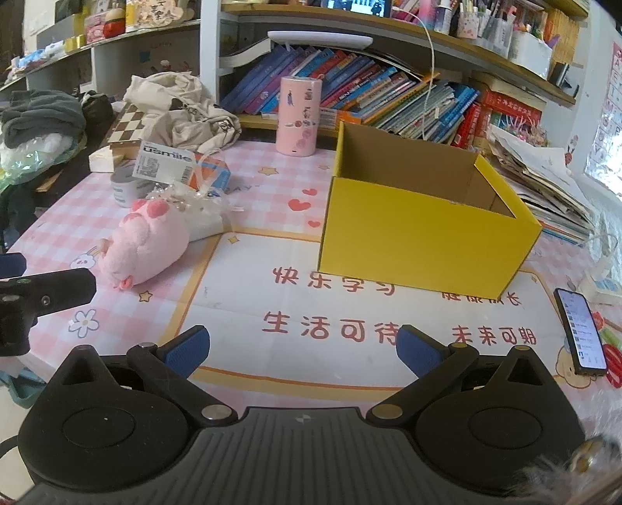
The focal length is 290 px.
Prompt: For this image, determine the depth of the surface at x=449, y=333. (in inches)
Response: 10.6in.

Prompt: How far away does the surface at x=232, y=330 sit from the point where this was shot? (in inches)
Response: 10.0in.

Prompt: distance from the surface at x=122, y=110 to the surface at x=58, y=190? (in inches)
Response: 9.9in.

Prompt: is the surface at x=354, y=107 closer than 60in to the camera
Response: Yes.

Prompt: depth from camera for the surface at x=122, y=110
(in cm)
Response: 52.9cm.

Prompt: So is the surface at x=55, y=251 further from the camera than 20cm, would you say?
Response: Yes.

